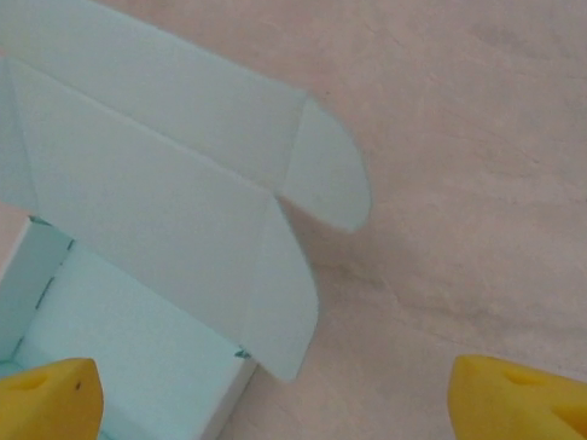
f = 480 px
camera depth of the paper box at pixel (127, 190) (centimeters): 20.4
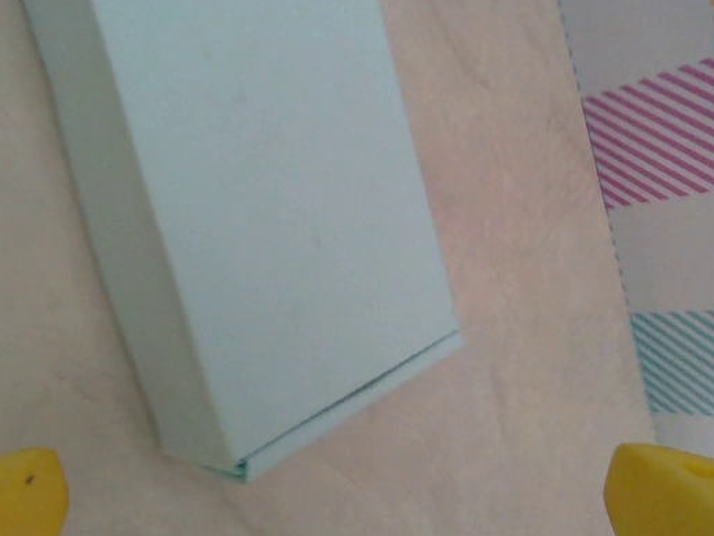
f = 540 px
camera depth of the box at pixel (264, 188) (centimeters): 14.5
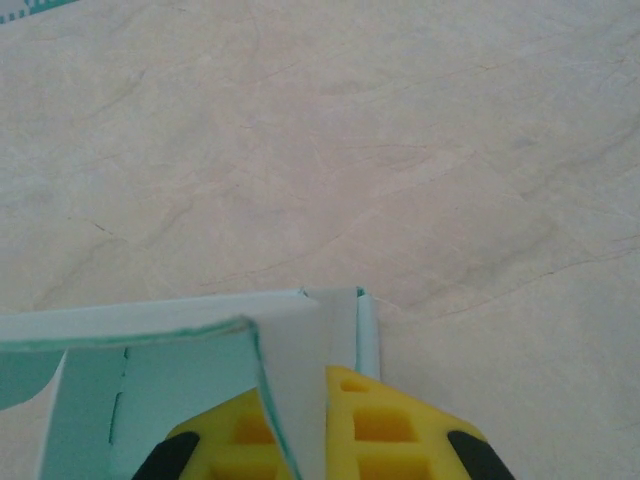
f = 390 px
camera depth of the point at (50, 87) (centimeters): 33.9
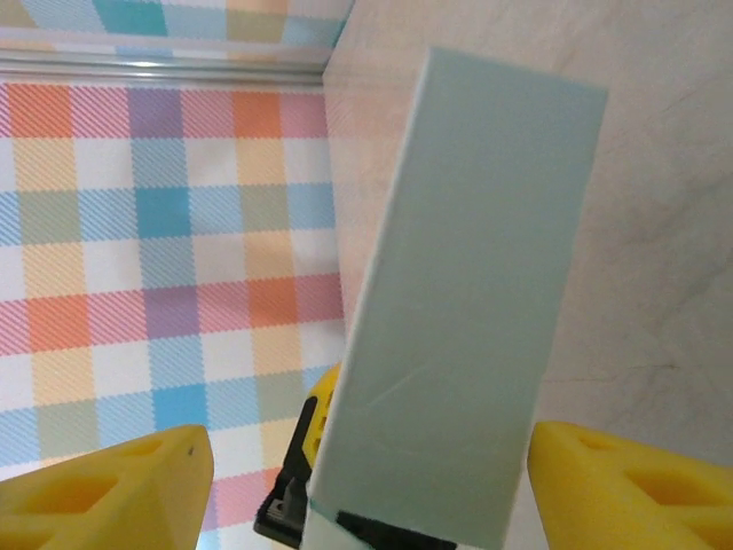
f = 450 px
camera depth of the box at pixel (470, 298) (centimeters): 9.5
